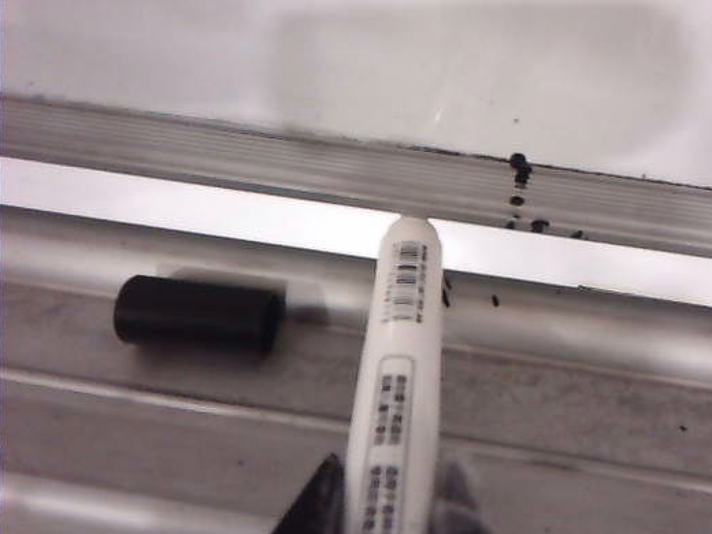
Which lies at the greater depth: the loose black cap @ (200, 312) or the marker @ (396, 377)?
The loose black cap.

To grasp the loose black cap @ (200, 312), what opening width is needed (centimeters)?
Roughly 1.4 cm.

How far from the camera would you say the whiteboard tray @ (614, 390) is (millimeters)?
Roughly 139 mm.

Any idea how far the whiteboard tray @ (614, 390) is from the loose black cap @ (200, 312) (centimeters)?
Roughly 9.2 cm.

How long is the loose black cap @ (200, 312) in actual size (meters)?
Roughly 0.035 m.

